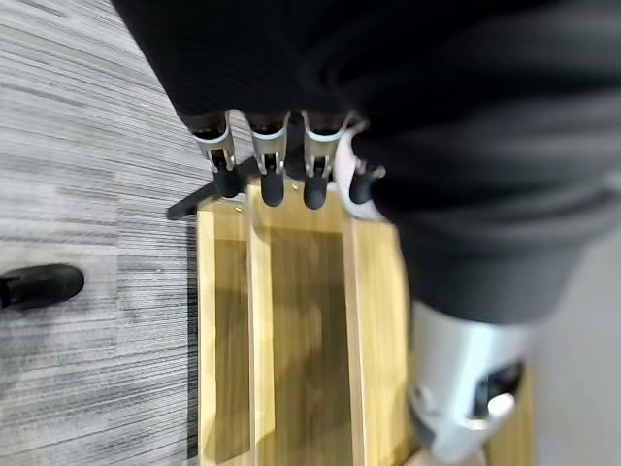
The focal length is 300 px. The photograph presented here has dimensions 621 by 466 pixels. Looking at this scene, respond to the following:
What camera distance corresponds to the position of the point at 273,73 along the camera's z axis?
73 millimetres

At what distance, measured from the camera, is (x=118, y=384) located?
566mm

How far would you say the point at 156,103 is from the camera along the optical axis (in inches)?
25.43

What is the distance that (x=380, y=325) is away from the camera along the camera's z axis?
314mm

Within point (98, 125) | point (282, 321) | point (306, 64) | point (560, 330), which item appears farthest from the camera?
point (98, 125)

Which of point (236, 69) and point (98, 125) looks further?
point (98, 125)

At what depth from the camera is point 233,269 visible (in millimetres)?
620

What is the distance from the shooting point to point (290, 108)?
8.8 centimetres

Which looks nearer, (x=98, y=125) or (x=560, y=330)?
(x=560, y=330)

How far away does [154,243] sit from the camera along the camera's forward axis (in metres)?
0.624

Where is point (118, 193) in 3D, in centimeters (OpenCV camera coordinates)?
(-38.4, -11.3, 58.7)

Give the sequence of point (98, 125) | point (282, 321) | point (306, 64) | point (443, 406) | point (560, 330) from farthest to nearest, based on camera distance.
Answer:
point (98, 125) > point (282, 321) > point (560, 330) > point (443, 406) > point (306, 64)

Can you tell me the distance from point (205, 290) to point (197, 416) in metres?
0.290

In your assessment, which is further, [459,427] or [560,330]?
[560,330]

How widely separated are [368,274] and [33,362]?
56.7 centimetres

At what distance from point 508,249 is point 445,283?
0.58 inches

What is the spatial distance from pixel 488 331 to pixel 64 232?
0.666 m

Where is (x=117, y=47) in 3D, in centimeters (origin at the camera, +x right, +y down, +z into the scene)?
(-40.2, -41.3, 60.7)

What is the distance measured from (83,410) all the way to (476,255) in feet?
2.294

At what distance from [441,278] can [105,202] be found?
66.8 cm

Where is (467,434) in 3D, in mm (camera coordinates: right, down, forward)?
(48, 59, 98)

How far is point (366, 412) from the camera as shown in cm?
29.1

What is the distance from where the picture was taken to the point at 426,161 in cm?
5.9
